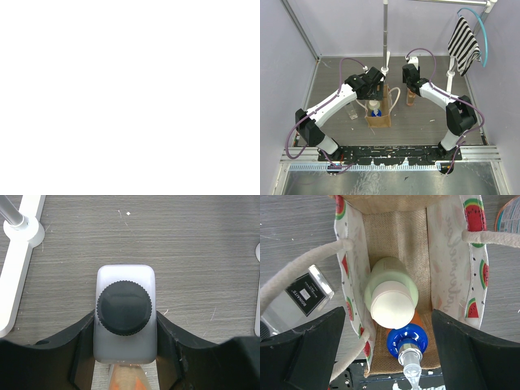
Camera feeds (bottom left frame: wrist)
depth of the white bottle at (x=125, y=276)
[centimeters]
12.8 centimeters, roughly.

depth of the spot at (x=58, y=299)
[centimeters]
28.3 centimeters, roughly.

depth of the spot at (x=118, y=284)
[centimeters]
10.6 centimeters, roughly.

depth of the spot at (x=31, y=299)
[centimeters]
27.9 centimeters, roughly.

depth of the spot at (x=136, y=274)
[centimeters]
12.8 centimeters, roughly.

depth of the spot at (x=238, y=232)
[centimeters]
33.8 centimeters, roughly.

